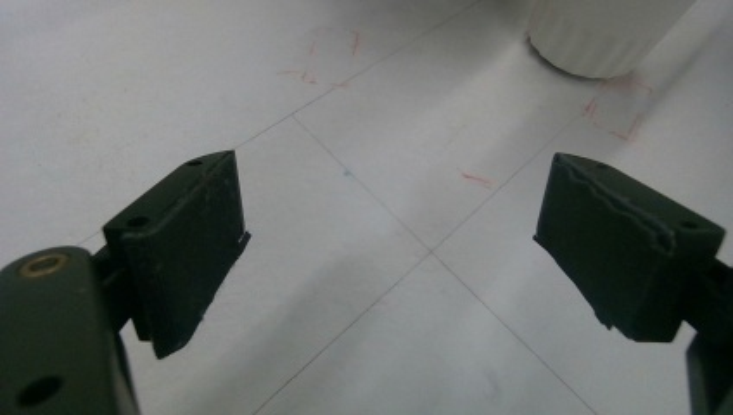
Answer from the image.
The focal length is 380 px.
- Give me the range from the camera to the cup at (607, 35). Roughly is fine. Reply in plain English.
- It's 17 centimeters away.
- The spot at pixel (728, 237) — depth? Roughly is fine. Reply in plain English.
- Estimated at 16 centimeters.
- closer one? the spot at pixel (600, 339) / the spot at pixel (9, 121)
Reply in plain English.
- The spot at pixel (600, 339), I think.
